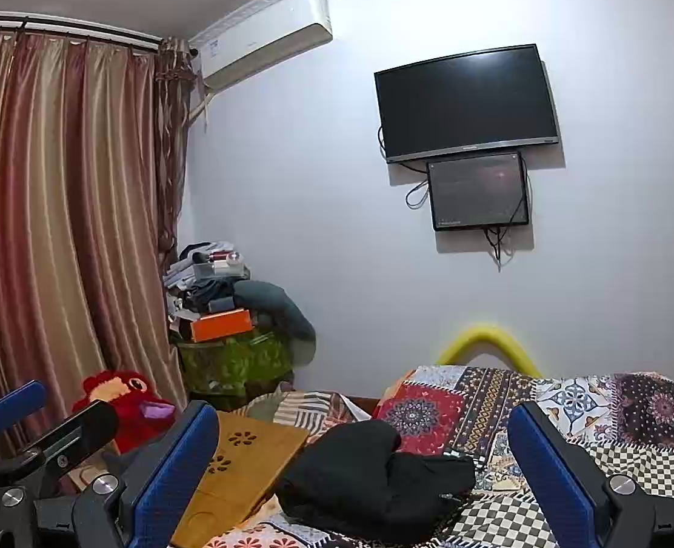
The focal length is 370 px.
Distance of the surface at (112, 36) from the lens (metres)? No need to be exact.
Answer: 1.6
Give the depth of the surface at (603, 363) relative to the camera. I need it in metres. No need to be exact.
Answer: 1.2
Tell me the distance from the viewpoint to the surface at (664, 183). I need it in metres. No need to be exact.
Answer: 1.0
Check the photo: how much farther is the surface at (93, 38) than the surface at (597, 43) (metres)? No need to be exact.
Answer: 0.5
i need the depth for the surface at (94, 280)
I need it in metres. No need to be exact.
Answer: 1.5
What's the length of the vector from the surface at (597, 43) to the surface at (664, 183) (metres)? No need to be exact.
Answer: 0.6
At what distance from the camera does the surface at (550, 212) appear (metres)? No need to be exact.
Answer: 1.3
